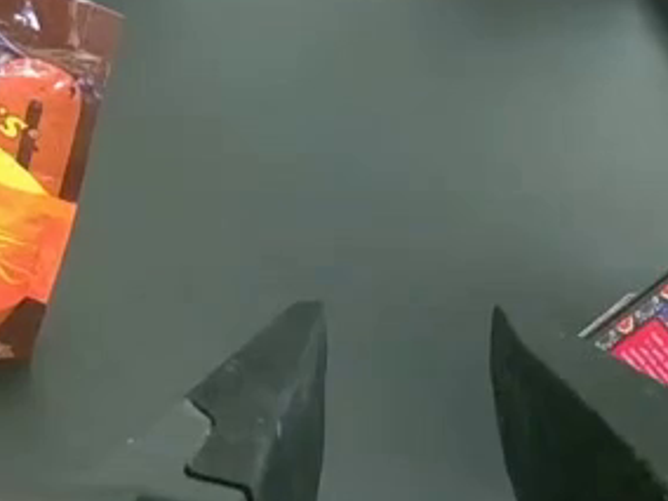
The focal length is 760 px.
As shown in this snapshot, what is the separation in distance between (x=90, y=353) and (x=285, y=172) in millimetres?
98

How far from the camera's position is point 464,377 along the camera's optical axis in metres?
0.262

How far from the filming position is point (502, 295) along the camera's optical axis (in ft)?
0.933

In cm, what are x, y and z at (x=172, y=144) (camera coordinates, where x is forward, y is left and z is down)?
(27.7, 5.9, -3.9)

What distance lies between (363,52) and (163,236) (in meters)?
0.132

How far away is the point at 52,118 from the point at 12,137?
1.0 cm

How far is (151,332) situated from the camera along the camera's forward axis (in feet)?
0.779

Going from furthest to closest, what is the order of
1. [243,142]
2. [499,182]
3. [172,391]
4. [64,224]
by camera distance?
1. [499,182]
2. [243,142]
3. [172,391]
4. [64,224]

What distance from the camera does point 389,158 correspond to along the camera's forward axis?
0.995 feet

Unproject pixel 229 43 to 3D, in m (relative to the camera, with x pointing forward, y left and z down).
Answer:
(0.312, 0.044, -0.086)

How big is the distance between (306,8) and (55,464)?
0.720 ft

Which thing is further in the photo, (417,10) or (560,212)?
(417,10)

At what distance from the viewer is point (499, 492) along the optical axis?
0.243 meters

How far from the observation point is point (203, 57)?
11.96 inches

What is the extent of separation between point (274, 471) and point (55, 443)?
0.524 ft

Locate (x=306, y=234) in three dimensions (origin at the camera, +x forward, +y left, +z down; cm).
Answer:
(27.4, 1.0, -0.6)

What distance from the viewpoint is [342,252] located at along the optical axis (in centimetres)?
27.4

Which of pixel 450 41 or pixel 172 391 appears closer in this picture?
pixel 172 391

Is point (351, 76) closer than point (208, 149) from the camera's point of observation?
No

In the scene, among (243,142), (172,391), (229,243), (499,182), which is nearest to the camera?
(172,391)

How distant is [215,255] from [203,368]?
0.133 ft

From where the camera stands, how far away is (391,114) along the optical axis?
12.50 inches

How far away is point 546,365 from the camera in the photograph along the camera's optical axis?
0.083 m
